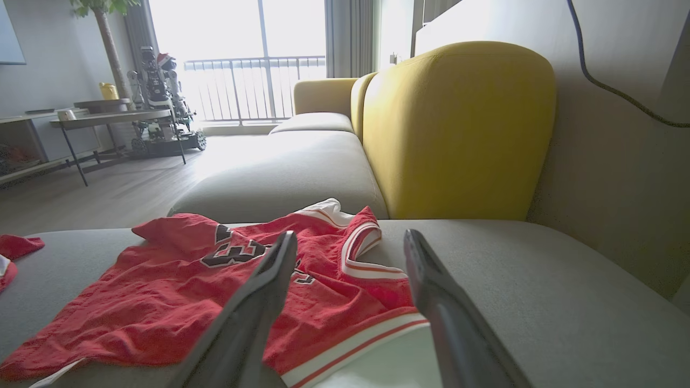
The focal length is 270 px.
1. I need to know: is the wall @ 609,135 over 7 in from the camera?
Yes.
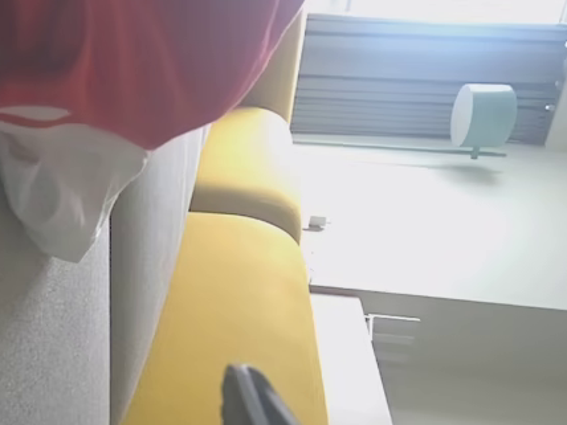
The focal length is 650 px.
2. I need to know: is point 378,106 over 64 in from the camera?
Yes.
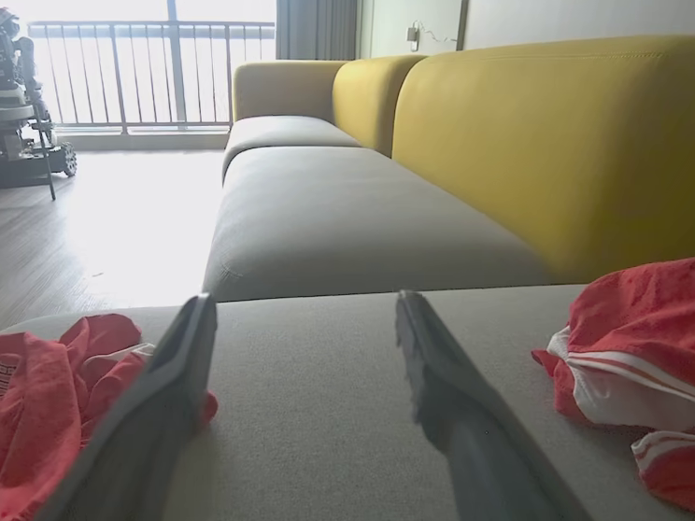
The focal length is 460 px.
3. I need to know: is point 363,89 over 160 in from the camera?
No.
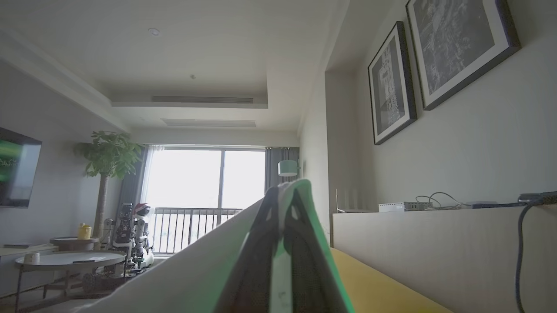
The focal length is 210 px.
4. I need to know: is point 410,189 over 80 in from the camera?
No.
